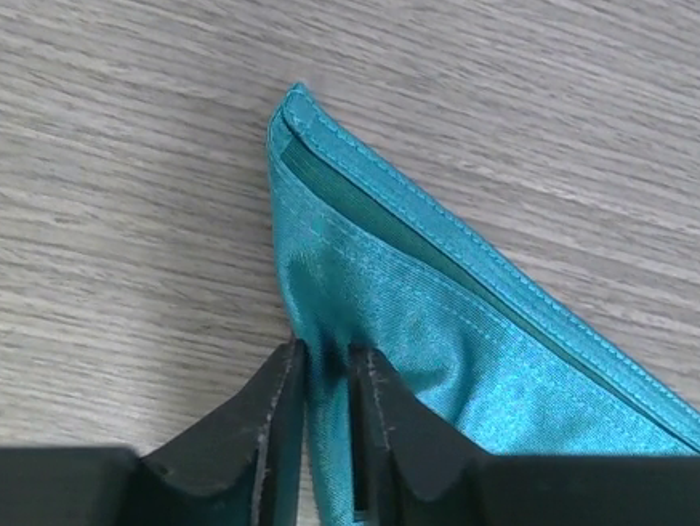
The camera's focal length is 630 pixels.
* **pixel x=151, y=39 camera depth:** 0.14 m
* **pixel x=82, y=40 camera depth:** 0.13 m
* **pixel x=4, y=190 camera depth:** 0.13 m
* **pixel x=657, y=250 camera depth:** 0.17 m
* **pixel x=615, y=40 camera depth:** 0.16 m
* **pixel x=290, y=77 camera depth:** 0.14 m
